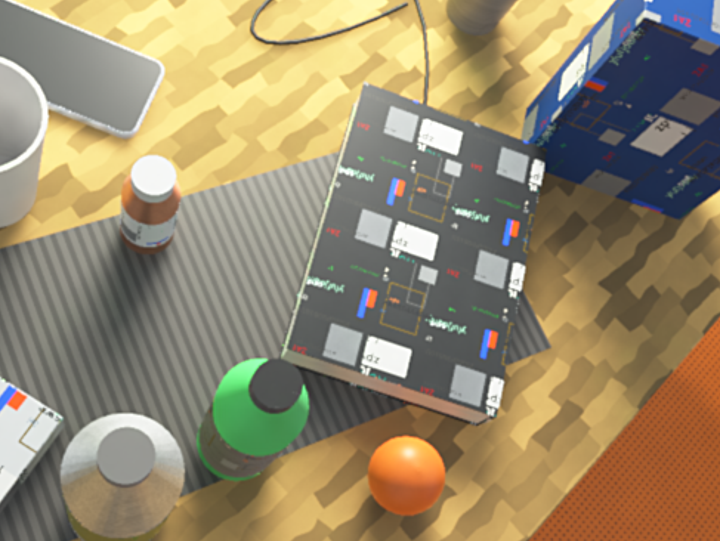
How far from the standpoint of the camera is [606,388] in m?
0.773

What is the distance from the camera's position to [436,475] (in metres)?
0.649

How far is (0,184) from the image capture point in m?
0.604

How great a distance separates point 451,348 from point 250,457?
0.201 metres

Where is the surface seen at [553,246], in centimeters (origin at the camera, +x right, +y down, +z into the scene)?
(17.0, -2.1, 81.1)

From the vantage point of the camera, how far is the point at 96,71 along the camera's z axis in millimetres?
746

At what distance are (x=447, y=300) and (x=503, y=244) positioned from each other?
0.243ft

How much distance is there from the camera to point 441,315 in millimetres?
715

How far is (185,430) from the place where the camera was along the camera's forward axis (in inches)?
26.12

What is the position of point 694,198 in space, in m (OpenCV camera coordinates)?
(0.295, -0.063, 0.823)

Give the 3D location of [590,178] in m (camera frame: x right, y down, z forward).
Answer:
(0.206, -0.082, 0.829)

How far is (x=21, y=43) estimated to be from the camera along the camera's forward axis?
73.8 centimetres

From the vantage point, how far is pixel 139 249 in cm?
69.8

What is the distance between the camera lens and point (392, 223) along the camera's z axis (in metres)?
0.734
